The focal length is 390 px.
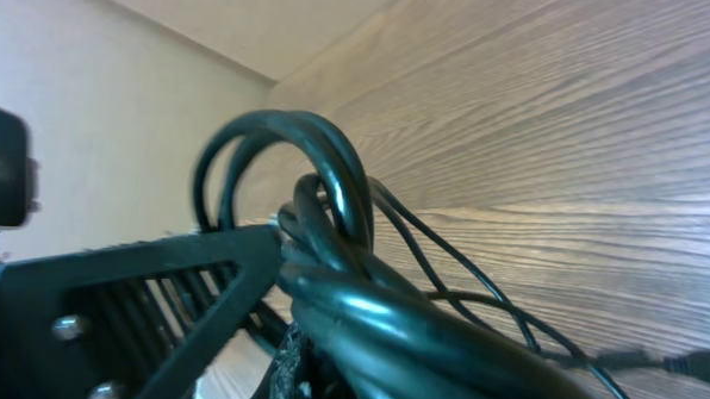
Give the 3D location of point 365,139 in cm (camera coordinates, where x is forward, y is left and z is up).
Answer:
(61.3, -1.5, 9.4)

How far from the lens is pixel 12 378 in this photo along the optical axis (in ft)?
0.321

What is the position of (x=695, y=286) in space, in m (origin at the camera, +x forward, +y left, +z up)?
(0.252, -0.219, -0.056)

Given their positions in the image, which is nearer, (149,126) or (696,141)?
(696,141)

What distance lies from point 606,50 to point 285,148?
651 mm

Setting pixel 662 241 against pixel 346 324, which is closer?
pixel 346 324

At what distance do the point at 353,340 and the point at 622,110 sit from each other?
1.127ft

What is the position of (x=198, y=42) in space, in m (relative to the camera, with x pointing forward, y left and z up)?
(0.910, 0.374, 0.375)

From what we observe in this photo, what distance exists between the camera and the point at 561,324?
30.9 centimetres

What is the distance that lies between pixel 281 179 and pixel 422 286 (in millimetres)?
493

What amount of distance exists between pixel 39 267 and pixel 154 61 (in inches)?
37.60

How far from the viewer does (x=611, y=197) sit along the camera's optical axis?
0.999 ft

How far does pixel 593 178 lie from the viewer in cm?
31.9

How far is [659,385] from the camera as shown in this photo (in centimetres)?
25.3

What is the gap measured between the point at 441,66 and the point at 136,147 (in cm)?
71.9

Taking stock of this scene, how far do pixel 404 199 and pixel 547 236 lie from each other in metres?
0.195

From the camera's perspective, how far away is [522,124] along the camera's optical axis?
0.387 metres

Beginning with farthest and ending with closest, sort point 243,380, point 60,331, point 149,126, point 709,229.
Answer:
point 149,126, point 243,380, point 709,229, point 60,331

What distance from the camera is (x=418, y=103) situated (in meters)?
0.529

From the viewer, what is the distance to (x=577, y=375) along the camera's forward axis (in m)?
0.290

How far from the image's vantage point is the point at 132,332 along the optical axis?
0.112 metres

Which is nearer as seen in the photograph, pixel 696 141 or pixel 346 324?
pixel 346 324

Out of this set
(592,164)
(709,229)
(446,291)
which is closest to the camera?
(709,229)
